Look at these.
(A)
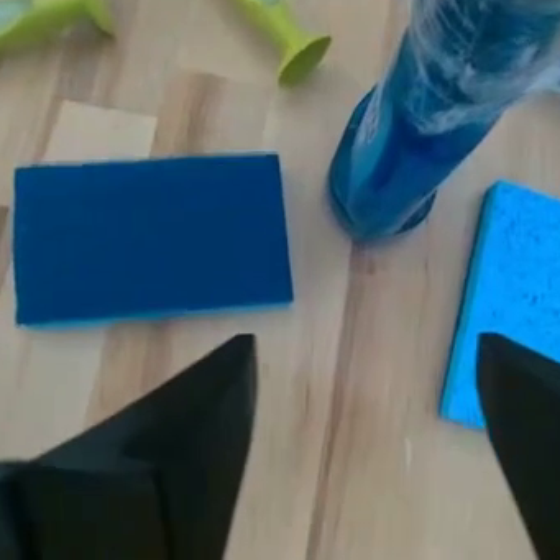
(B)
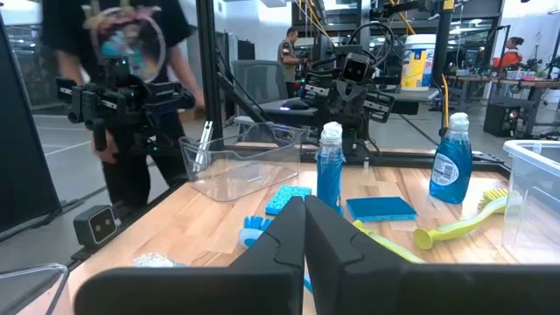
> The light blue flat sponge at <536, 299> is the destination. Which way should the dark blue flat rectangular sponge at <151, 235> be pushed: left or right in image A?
Right.
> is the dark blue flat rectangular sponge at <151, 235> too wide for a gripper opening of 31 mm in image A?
Yes.
